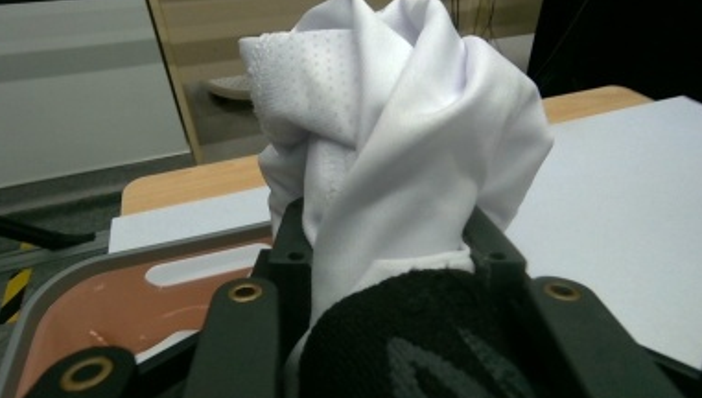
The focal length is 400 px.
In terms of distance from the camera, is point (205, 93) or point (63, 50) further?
point (205, 93)

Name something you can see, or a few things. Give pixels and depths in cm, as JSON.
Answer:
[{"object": "white cloth", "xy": [389, 122], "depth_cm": 7.9}]

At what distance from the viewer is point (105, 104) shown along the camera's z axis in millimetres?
1251

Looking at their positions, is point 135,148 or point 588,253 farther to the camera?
point 135,148

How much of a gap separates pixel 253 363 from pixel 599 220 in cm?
43.8

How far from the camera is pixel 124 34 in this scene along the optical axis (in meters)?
1.160

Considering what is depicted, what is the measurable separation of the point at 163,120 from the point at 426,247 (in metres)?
1.458

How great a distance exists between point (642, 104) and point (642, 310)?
0.468 m

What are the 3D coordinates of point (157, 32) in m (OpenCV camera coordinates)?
(-0.596, -0.513, 1.202)

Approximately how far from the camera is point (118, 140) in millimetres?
1338

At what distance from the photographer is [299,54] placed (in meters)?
0.088

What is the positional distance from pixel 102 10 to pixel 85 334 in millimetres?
1200

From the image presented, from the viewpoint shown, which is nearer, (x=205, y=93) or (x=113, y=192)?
(x=113, y=192)

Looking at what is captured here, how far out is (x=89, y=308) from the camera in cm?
23.9

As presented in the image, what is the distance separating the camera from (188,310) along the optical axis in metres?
0.277

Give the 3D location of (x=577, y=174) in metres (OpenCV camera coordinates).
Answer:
(0.260, -0.028, 0.467)

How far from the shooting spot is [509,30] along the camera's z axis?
5.817ft

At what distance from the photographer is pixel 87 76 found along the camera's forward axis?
3.895 ft
